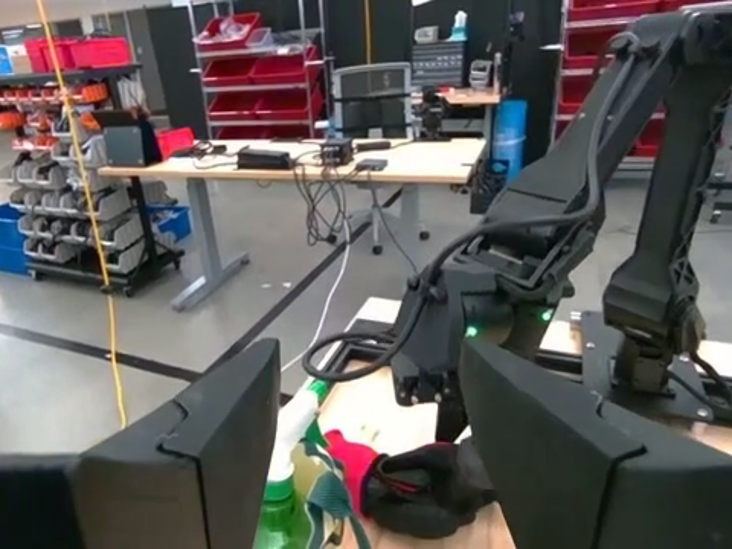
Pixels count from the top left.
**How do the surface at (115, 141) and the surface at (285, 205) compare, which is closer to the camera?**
The surface at (115, 141).

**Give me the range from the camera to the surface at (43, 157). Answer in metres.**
2.7m.

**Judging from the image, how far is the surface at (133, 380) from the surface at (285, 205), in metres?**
2.4m.

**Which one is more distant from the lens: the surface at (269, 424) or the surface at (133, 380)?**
The surface at (133, 380).

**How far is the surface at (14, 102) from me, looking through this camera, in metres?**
2.6m.

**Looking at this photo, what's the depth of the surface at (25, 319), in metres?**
2.6m.

